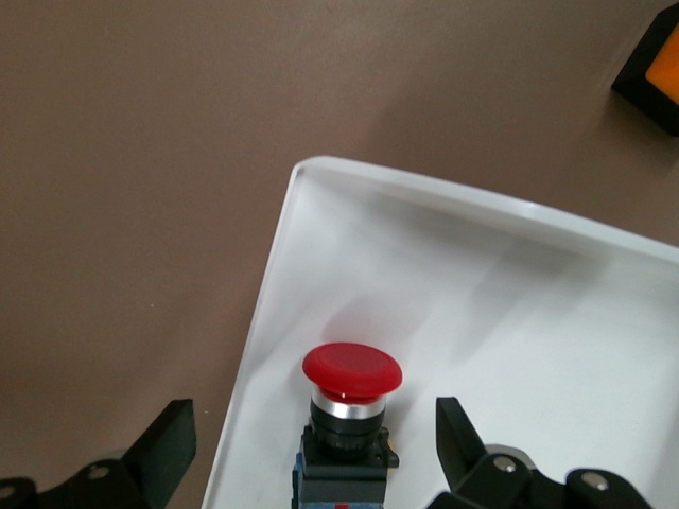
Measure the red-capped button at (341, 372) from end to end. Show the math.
Physical size ≈ 4.0 cm
Opposite edges: (303, 372), (401, 372)
Size in the image = 401 − 303 = 98 px
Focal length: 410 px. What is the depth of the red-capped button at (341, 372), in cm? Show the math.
Distance from the camera = focal length × physical size / size in the image = 410 × 4.0 / 98 = 16.7 cm
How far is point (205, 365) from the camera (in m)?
0.32
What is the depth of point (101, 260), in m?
0.30
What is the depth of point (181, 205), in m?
0.30
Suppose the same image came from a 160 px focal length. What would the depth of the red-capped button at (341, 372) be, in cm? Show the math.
Distance from the camera = focal length × physical size / size in the image = 160 × 4.0 / 98 = 6.5 cm
